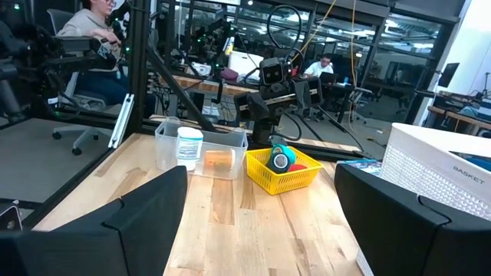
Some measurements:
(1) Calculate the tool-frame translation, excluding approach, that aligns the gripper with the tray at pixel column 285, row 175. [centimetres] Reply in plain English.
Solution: The alignment correction needed for the tray at pixel column 285, row 175 in the gripper's frame is 7.2 centimetres to the right and 19.2 centimetres down.
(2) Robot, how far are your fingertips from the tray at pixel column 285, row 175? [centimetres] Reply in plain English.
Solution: The Euclidean distance from the gripper fingertips to the tray at pixel column 285, row 175 is 40.2 centimetres.
